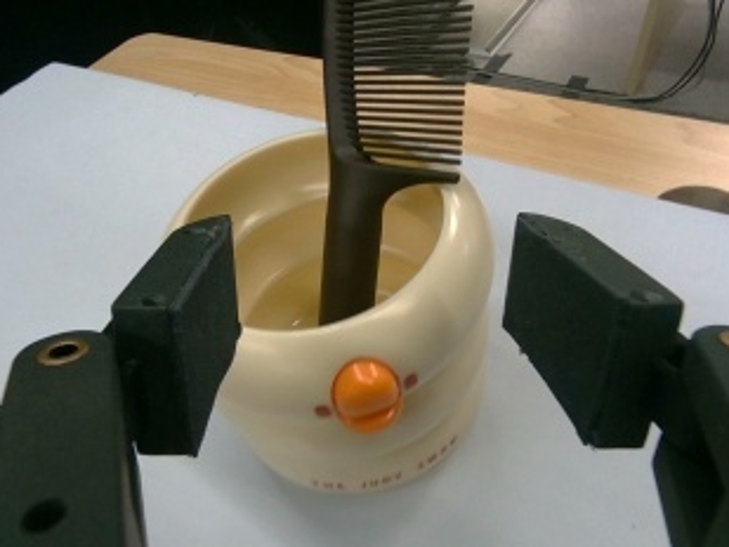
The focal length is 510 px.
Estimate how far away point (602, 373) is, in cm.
7.8
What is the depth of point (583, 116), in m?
0.34
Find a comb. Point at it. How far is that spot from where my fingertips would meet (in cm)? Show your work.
Where the fingertips would meet: at (377, 293), depth ≈ 11.2 cm
Comb: at (397, 22), depth ≈ 14.5 cm
Forward = object depth − fingertip depth = 14.5 − 11.2 = 3.3 cm
Right of the fingertips ≈ 0.8 cm
Down from the fingertips ≈ -7.5 cm
Straight-line distance = √(forward² + right² + down²) = √(3.3² + 0.8² + (-7.5)²) = 8.2 cm
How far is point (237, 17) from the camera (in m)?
1.32
